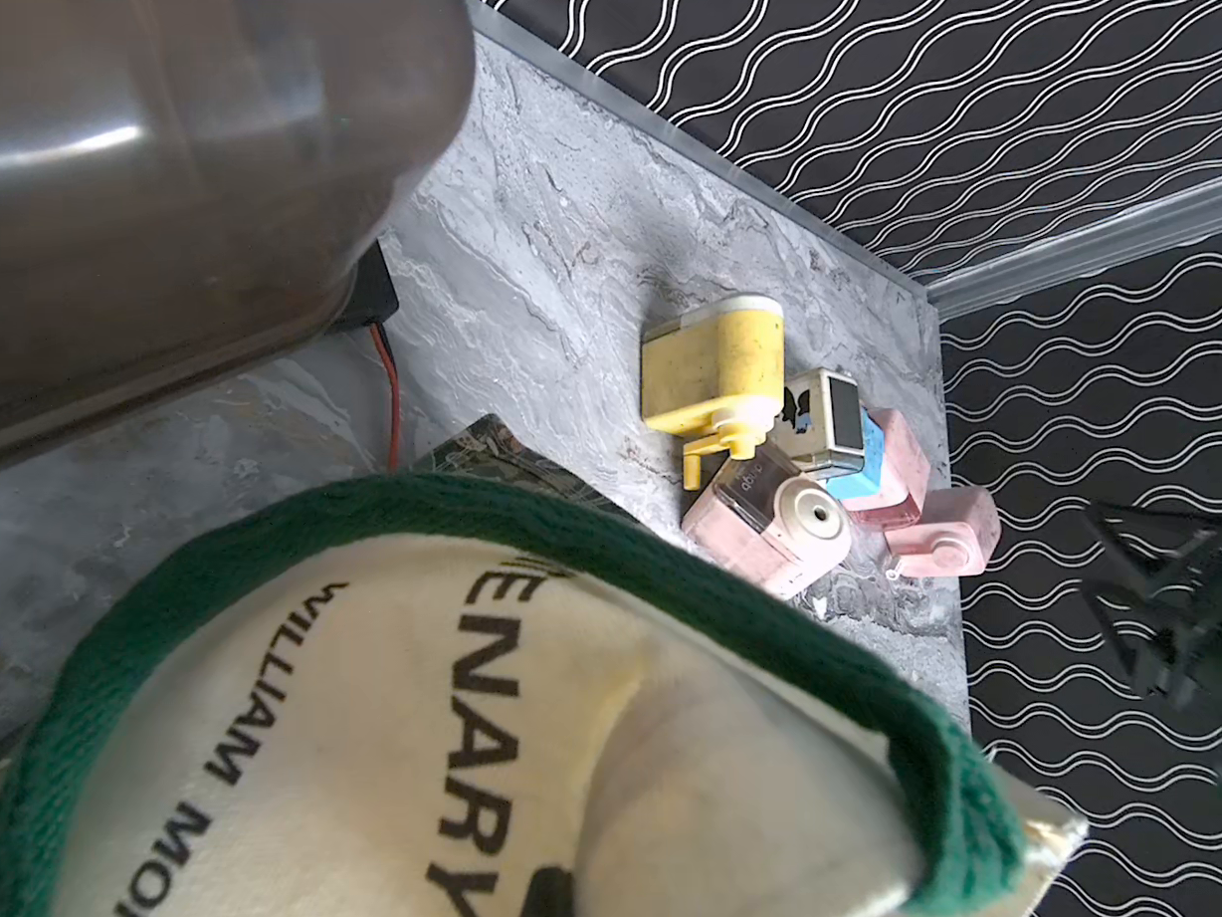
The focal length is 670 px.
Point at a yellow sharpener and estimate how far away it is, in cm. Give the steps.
Location: (713, 354)
Edge pixels: (642, 392), (782, 392)
Size in pixels = 782 - 642 = 140 px
True size ≈ 8.5 cm
Depth = focal length * true size / size in pixels = 670 * 8.5 / 140 = 40.7 cm
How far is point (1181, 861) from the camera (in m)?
0.627
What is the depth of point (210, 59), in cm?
7.5
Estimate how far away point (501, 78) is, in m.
0.376
